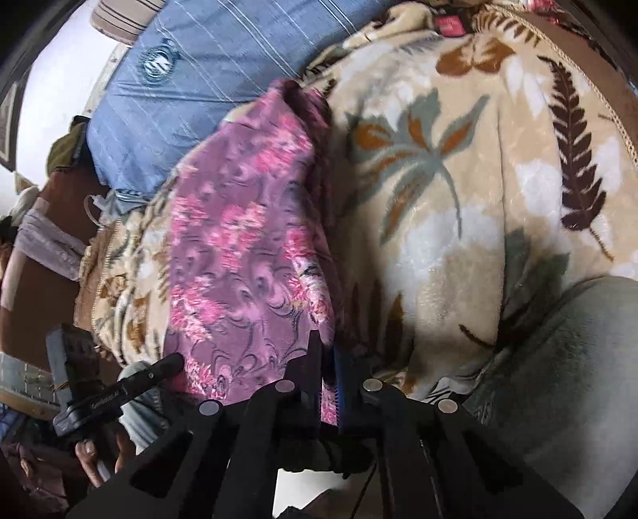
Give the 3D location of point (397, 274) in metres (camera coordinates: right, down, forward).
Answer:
(0.051, 0.001, 0.164)

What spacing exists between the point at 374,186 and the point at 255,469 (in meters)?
0.189

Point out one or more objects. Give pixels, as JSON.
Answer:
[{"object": "blue striped cloth", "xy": [223, 60]}]

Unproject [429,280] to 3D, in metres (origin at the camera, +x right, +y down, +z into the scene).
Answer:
(0.069, 0.005, 0.151)

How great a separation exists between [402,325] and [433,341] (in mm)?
25

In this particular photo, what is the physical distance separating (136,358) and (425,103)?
0.617m

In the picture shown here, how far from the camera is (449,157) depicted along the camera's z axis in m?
0.153

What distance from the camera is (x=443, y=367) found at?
0.480 feet

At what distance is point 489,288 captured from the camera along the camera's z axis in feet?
0.415

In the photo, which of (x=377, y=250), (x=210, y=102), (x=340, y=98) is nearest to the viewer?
(x=377, y=250)

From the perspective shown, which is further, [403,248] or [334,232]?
[334,232]

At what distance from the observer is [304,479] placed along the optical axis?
1.522 ft

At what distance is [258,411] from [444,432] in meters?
0.055

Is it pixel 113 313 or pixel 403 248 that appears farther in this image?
pixel 113 313

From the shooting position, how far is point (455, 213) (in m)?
0.144

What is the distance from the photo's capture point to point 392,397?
71mm

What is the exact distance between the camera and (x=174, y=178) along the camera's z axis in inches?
20.46

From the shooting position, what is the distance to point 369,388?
2.98 inches
